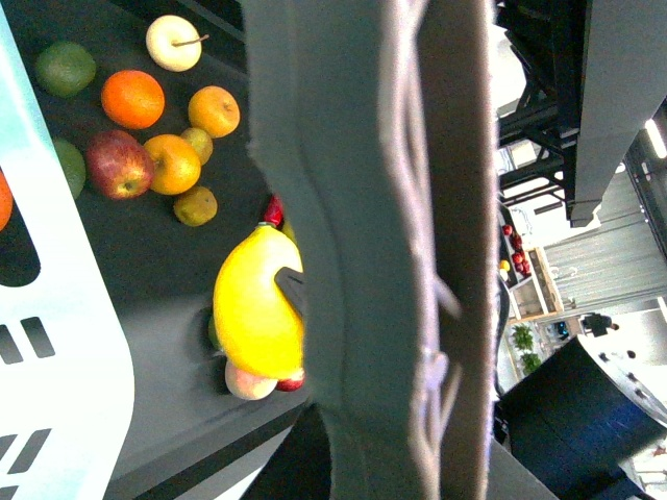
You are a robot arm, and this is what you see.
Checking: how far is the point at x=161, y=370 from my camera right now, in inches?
20 in.
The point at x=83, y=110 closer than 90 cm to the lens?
Yes.
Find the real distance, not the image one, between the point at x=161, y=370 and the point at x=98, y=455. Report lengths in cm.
33 cm.
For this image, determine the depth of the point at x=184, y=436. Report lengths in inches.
20 in.
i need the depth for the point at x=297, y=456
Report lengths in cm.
7 cm.
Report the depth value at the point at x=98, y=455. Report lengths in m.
0.21 m.
